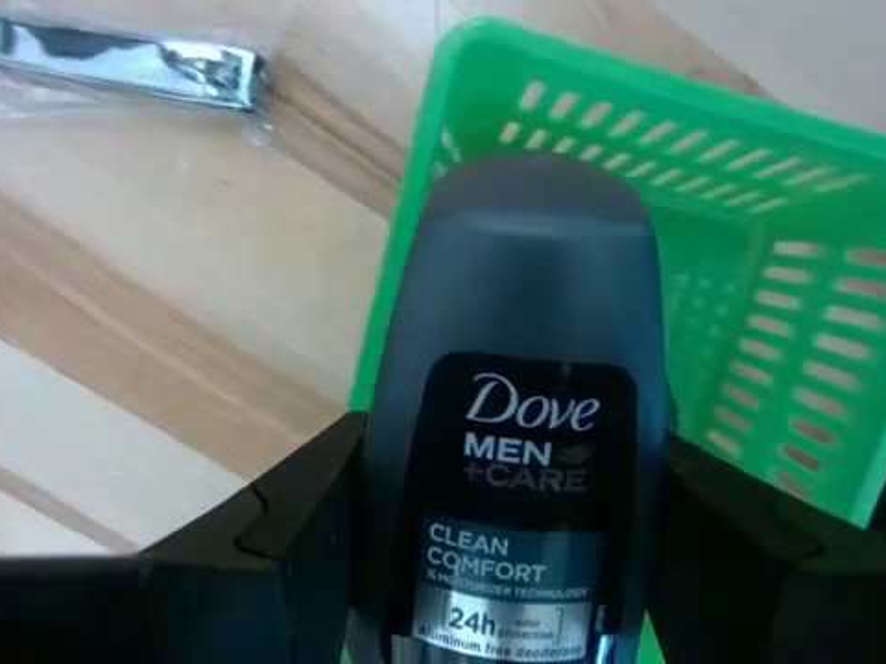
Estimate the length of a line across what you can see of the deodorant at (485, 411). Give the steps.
Actual span ~ 4.0 cm
Endpoints: (373, 404), (664, 423)
Apparent span = sqrt((664 - 373)**2 + (423 - 404)**2) = 292 px
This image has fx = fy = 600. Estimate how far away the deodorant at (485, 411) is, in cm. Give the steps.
Depth = focal length * actual span / apparent span = 600 * 4.0 / 292 = 8.2 cm
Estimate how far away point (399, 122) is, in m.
0.164
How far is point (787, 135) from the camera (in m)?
0.115
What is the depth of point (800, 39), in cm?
16.1
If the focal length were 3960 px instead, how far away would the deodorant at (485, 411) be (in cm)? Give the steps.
Depth = focal length * actual span / apparent span = 3960 * 4.0 / 292 = 54.2 cm
